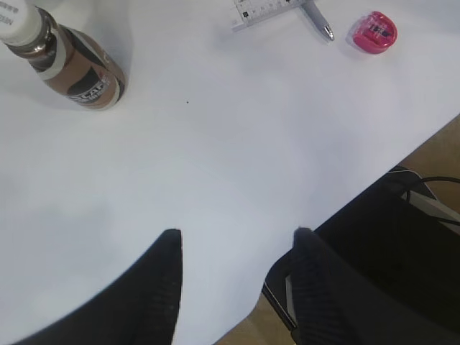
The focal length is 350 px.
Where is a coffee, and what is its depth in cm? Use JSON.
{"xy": [72, 65], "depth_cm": 28.6}
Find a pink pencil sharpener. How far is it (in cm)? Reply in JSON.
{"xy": [372, 32], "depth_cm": 37.6}
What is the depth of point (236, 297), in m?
0.374
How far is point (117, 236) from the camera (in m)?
0.378
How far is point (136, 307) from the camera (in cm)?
7.4
